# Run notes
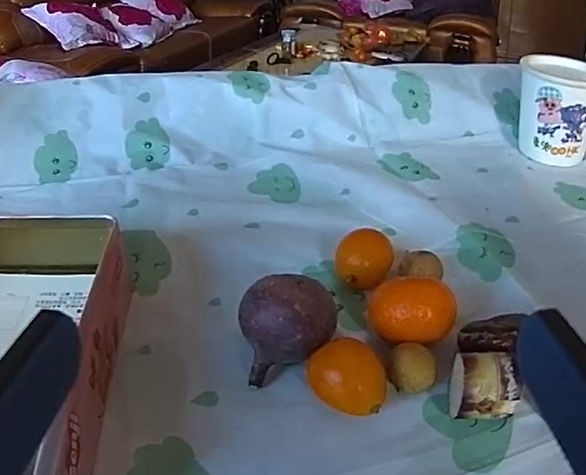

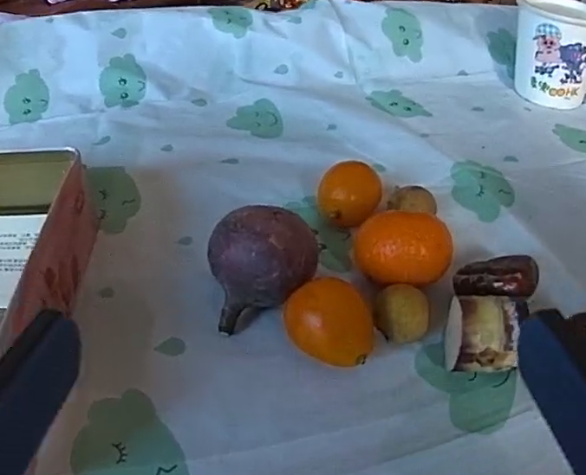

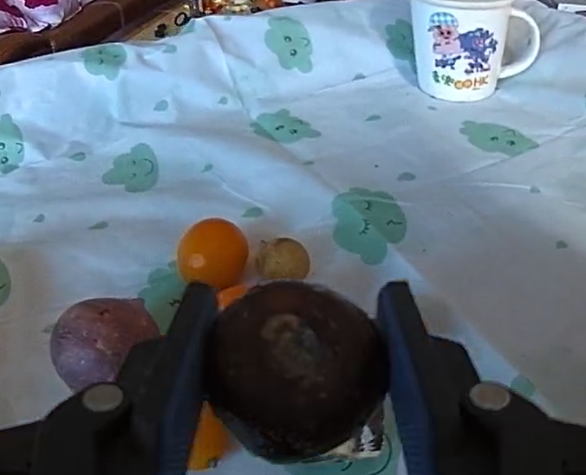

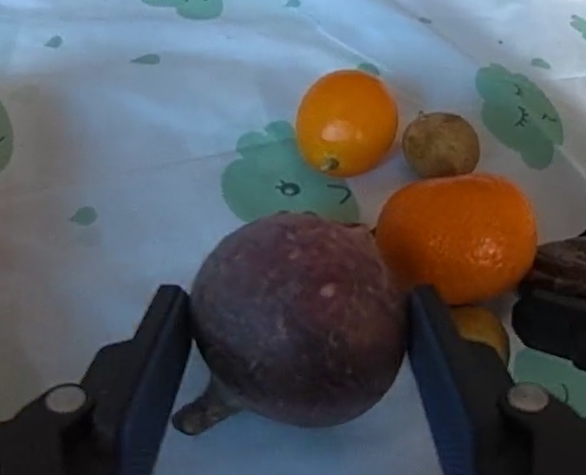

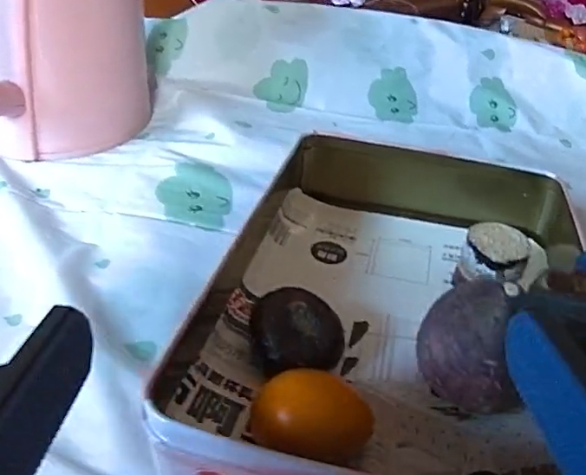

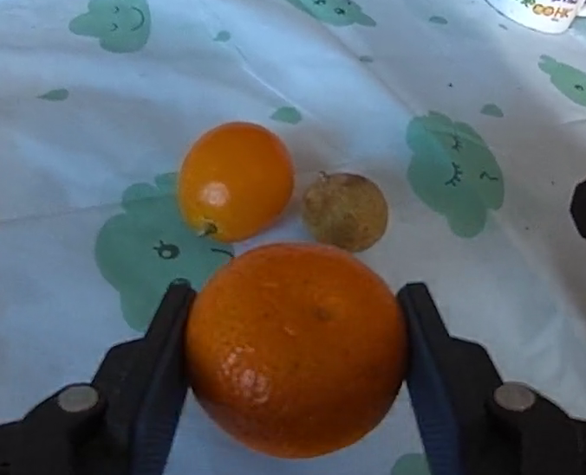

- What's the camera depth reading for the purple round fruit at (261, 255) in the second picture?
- As far as I can tell, the purple round fruit at (261, 255) in the second picture is 8.7 in from the camera.
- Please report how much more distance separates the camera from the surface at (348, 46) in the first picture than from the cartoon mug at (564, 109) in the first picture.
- Along the optical axis, the surface at (348, 46) in the first picture is offset behind the cartoon mug at (564, 109) in the first picture by 70.5 in.
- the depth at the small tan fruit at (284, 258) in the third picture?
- The distance between the lens and the small tan fruit at (284, 258) in the third picture is 10.4 in.
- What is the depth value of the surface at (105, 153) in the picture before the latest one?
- Along the camera's viewing axis, the surface at (105, 153) in the picture before the latest one is 13.7 in out.
